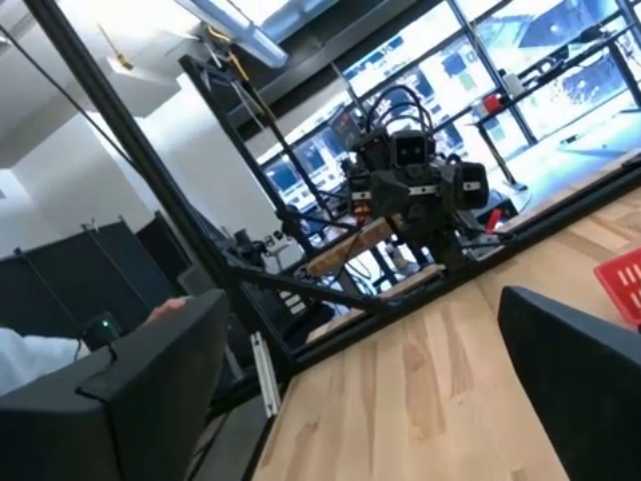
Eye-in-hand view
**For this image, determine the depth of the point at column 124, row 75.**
3.789 m

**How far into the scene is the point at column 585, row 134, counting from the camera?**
4.197 m

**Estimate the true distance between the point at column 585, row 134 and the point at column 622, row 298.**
4.606 m

